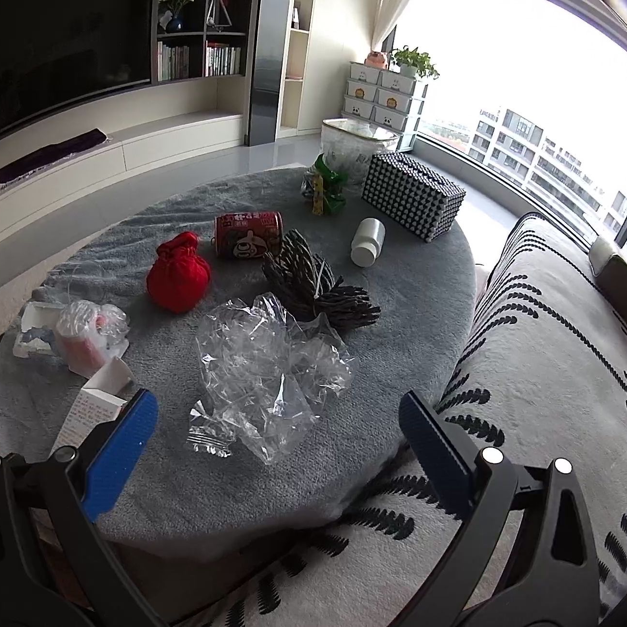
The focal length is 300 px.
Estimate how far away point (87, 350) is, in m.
0.246
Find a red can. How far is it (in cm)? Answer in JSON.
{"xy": [249, 234], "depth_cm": 37.9}
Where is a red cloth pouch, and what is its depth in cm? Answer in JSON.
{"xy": [179, 278], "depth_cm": 31.3}
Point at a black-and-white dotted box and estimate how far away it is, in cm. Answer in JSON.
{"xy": [414, 196], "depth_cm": 48.0}
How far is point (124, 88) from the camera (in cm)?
110.2
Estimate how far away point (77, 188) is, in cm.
128.9
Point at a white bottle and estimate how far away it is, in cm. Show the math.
Position in the image: (368, 241)
Edges: (353, 236), (381, 248)
Size in pixels = √((381 - 353)² + (248 - 236)²) = 30 px
True size ≈ 4.5 cm
Depth = focal length · true size / size in pixels = 300 · 4.5 / 30 = 45.0 cm
